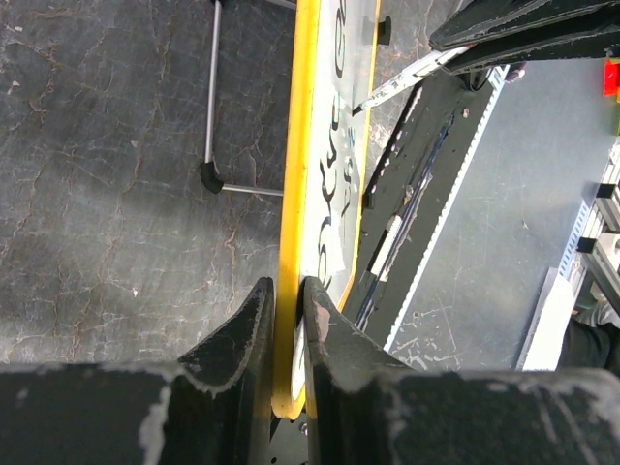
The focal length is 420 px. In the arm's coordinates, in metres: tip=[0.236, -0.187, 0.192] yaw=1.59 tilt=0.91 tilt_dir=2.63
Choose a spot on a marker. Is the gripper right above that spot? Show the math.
Marker: pixel (421, 68)
Going straight down, the gripper lands at: (148, 231)
Error right in the image ≈ 0.109 m
Error up in the image ≈ 0.096 m
Image right, in the arm's axes = (cos(yaw), sin(yaw)) = (cos(1.59), sin(1.59)) = (-0.019, 1.000)
Image up, in the arm's axes = (-sin(yaw), cos(yaw)) = (-1.000, -0.019)
Move = error right × image right + error up × image up = 0.109 × (-0.019, 1.000) + 0.096 × (-1.000, -0.019) = (-0.098, 0.107) m
Target = tip + move = (0.236, -0.187) + (-0.098, 0.107) = (0.138, -0.080) m
Length of the move = √((-0.098)² + 0.107²) = 0.145 m
Lined up (within 0.02 m)? 0.145 ≥ 0.02, so no
